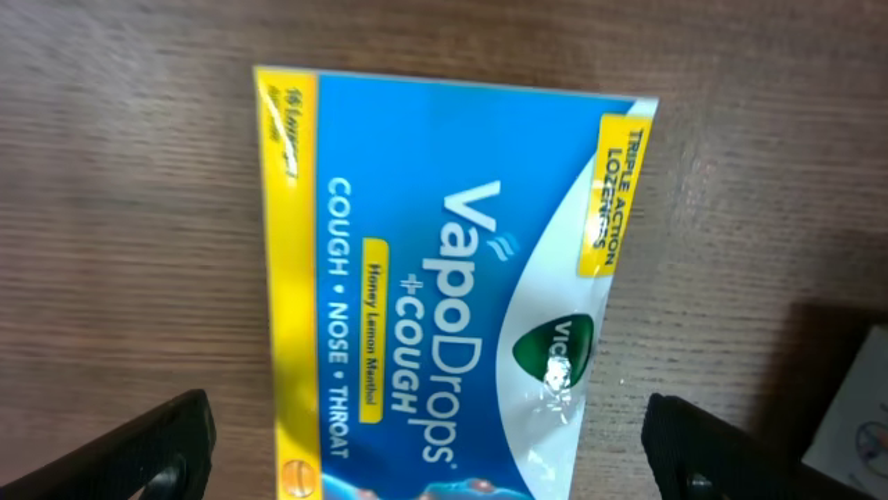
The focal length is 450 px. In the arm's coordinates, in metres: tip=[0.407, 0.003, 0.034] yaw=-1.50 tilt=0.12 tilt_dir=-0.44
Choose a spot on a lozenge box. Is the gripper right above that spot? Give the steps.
Lozenge box: at (444, 278)
Spot straight below the gripper: (436, 380)
Offset right in the image ≈ 0.002 m
Offset up in the image ≈ 0.026 m
Image right, in the arm's axes = (cos(yaw), sin(yaw)) = (cos(-1.50), sin(-1.50)) = (0.071, -0.997)
Image up, in the arm's axes = (-sin(yaw), cos(yaw)) = (0.997, 0.071)
Move = offset right × image right + offset up × image up = 0.002 × (0.071, -0.997) + 0.026 × (0.997, 0.071) = (0.026, 0.000) m
New position = tip + move = (0.407, 0.003) + (0.026, 0.000) = (0.433, 0.003) m
Length of the move = √(0.026² + 0.000²) = 0.026 m
Lined up (within 0.02 m)? 0.026 ≥ 0.02, so no
